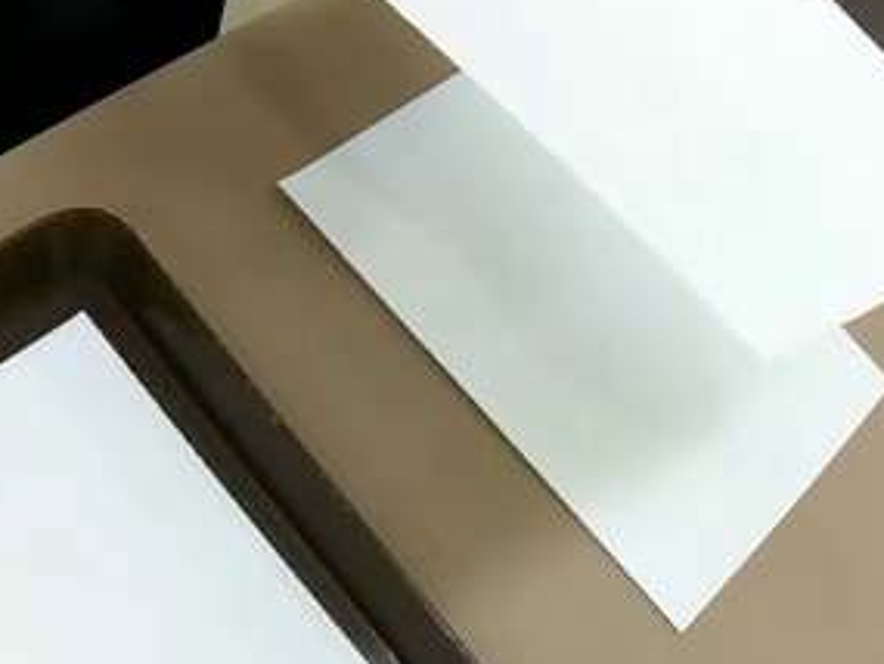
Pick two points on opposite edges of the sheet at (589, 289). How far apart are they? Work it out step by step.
True size ≈ 29.2 cm
Opposite edges: (419, 99), (786, 508)
Size in pixels = √((786 − 419)² + (508 − 99)²) = 550 px
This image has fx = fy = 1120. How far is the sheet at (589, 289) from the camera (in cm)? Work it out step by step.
Depth = focal length × true size ÷ size in pixels = 1120 × 29.2 ÷ 550 = 59.5 cm
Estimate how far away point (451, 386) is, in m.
0.532
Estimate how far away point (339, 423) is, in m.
0.514
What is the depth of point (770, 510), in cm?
54.1
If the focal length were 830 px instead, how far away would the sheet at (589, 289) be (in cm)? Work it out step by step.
Depth = focal length × true size ÷ size in pixels = 830 × 29.2 ÷ 550 = 44.1 cm
